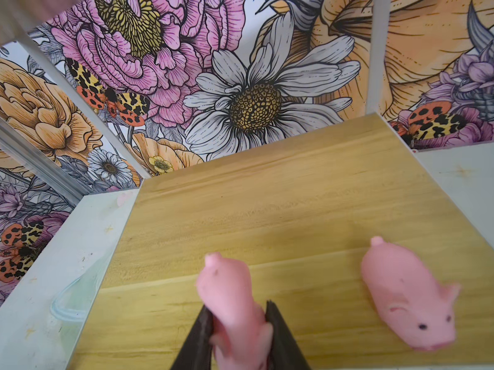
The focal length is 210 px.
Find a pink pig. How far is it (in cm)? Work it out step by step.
Pixel: (412, 301)
Edge pixels: (388, 325), (427, 268)
Apparent span = √((427 - 388)² + (325 - 268)²) = 69 px
Actual span ≈ 3.2 cm
Depth = focal length × actual span / apparent span = 210 × 3.2 / 69 = 9.7 cm
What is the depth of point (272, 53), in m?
0.313
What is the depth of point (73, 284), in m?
0.437
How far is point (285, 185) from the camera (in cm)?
19.5
